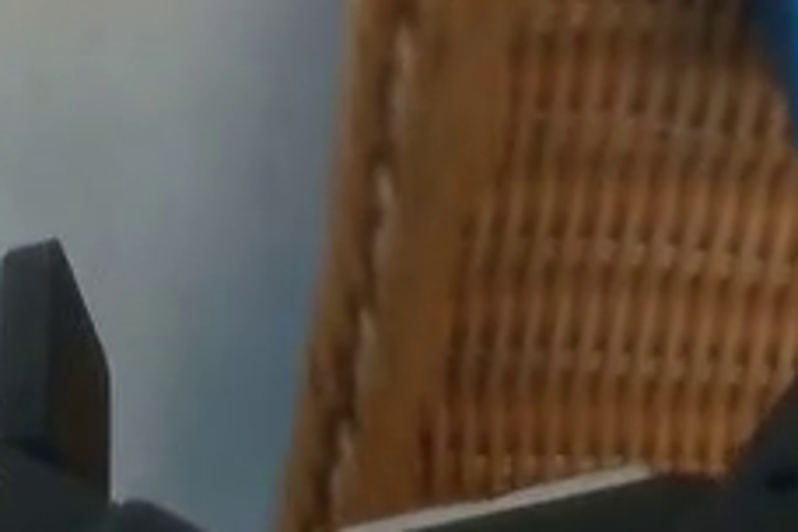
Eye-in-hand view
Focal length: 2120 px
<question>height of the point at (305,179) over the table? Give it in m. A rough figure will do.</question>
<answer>approximately 0.00 m</answer>
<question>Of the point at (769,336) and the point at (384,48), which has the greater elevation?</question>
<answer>the point at (384,48)</answer>
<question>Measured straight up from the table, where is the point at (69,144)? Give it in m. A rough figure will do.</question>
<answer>approximately 0.00 m</answer>
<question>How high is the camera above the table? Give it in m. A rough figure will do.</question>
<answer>approximately 0.34 m</answer>
